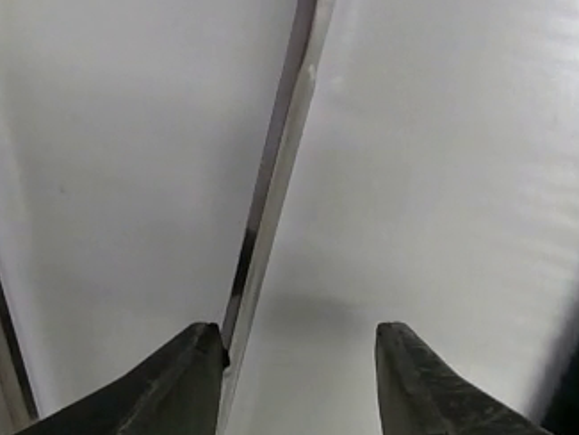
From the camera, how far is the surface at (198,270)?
Approximately 17.4 centimeters.
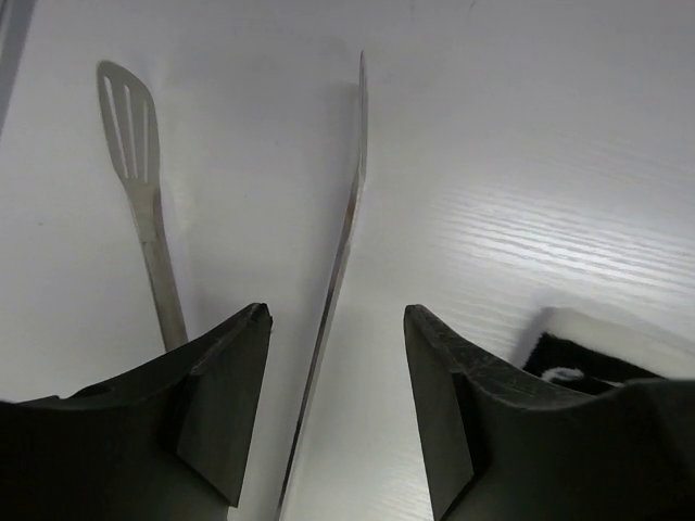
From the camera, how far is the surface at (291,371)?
Approximately 21.2 centimeters.
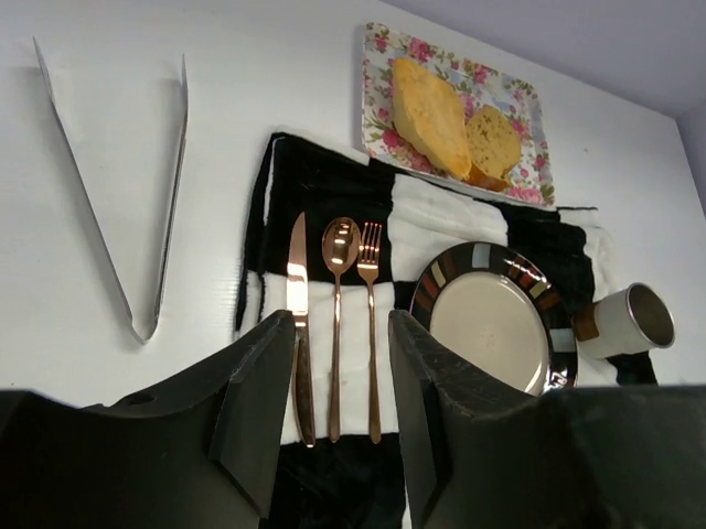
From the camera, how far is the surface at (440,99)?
Approximately 49.6 centimeters.
